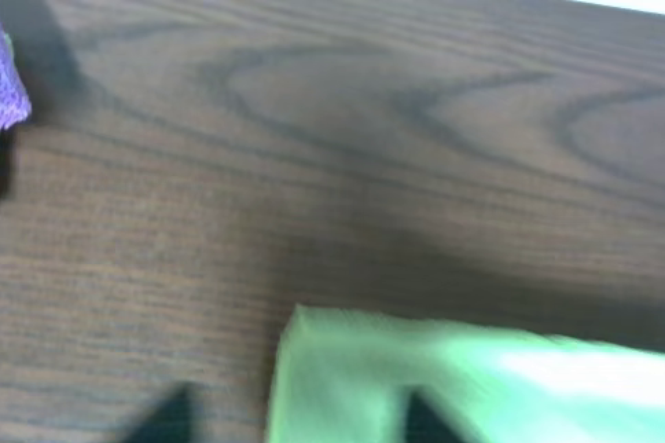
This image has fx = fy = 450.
Q: In the direction the fingers point, how far is the cloth at column 588, row 417 ahead of the jaws? Roughly is fine. Tell me briefly.
A: 8 cm.
Q: Need the left-right offset of the cloth at column 588, row 417 wrt the fingertips. Roughly is fine. Tell me briefly.
A: Best guess: 13 cm right.
Q: Does pointing the jaws straight at the cloth at column 588, row 417 require an upward or a downward shift in the gripper camera image? Tell me briefly.
A: Down, in its own frame.
